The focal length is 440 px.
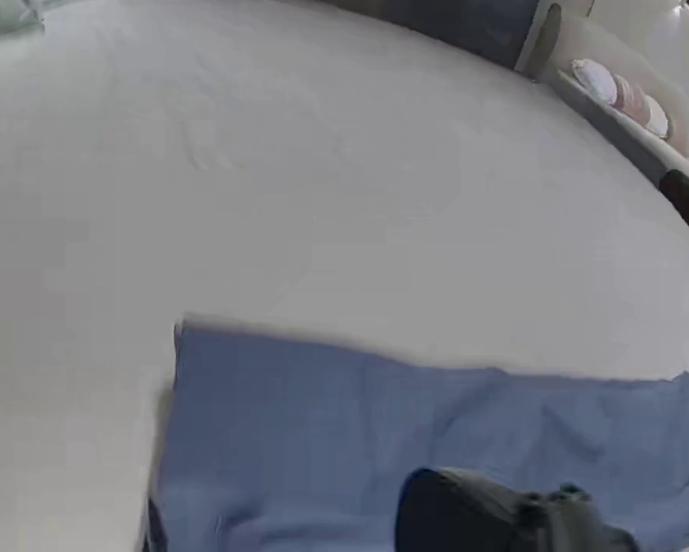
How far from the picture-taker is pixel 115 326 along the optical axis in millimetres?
202

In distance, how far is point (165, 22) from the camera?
651 mm

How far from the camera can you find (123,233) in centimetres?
25.0

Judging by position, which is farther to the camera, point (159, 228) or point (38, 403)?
point (159, 228)

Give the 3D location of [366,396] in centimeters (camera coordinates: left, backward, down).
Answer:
(-1.4, -22.9, 6.2)

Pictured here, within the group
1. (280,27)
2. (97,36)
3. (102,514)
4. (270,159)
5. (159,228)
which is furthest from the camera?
(280,27)

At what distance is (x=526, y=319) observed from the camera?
33.6 cm

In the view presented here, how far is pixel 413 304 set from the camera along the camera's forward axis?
29.9 cm

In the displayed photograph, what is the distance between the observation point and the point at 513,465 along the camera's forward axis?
226 mm

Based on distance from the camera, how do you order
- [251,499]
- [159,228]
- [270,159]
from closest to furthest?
1. [251,499]
2. [159,228]
3. [270,159]

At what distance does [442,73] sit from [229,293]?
86.1cm

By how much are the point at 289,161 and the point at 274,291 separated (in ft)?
0.53

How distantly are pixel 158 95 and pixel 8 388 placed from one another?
0.36m

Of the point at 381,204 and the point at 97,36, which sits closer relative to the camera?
the point at 381,204

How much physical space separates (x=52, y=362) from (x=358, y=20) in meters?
1.33

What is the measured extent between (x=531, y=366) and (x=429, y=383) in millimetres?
98

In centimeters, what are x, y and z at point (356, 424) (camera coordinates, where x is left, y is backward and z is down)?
(-0.9, -21.3, 7.2)

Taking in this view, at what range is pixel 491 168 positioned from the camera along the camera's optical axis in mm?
547

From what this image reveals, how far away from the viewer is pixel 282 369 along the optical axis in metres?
0.22

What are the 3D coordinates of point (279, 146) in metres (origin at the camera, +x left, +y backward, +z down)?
(0.057, -0.397, -0.121)

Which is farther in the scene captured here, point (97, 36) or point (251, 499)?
point (97, 36)

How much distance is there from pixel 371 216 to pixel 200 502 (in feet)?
0.84

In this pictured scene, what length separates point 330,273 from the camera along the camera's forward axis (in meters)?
0.29
